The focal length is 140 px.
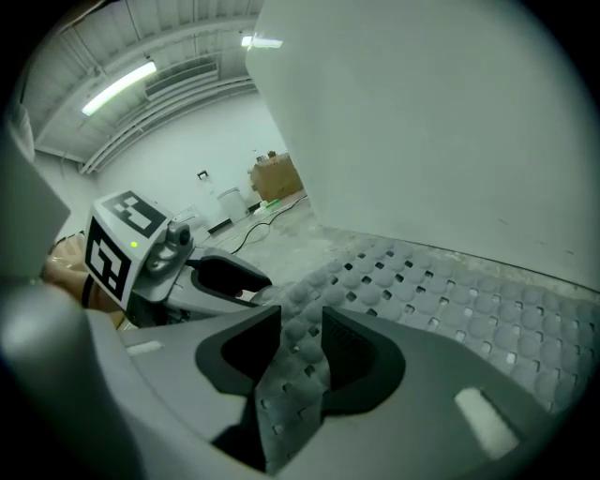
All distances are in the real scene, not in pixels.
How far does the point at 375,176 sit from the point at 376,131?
0.068 m

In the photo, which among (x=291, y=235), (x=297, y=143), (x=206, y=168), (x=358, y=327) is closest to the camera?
(x=358, y=327)

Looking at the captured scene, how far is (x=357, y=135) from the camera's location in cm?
17.9

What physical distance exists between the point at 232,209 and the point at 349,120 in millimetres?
2043

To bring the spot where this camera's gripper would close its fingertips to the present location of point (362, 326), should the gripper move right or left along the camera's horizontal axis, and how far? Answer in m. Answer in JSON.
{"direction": "right", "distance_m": 0.041}

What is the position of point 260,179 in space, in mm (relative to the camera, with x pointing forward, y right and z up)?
(1912, -598, 833)

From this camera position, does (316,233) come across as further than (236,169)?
No

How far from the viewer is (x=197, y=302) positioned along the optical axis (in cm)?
9.8

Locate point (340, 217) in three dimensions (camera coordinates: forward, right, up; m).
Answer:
(0.332, 0.094, 0.047)

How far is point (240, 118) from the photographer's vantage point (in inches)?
82.11

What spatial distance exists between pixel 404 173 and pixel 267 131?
9.863 feet

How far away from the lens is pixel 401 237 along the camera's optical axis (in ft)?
0.710

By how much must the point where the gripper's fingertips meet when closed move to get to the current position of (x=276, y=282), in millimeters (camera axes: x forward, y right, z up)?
(163, -44, -37)

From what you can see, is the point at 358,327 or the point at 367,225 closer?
the point at 358,327

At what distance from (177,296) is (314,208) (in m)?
0.375

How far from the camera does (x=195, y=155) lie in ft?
6.226

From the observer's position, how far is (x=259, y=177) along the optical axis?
1.905 m

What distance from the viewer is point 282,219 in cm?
72.0

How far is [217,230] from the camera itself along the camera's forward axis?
2.319m

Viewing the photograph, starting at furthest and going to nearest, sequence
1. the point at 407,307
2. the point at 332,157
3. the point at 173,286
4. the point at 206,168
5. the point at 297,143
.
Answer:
the point at 206,168 > the point at 297,143 > the point at 332,157 > the point at 407,307 > the point at 173,286

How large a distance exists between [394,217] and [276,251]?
0.998 feet

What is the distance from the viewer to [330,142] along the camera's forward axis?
22.8 centimetres

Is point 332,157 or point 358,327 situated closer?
point 358,327

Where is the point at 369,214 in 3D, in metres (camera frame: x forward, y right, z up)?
(0.252, 0.130, 0.044)

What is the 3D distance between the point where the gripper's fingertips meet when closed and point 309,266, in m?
0.166

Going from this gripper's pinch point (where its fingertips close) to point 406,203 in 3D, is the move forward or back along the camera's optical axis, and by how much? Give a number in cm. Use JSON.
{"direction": "forward", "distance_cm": 7.3}

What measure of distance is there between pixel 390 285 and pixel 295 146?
1.131ft
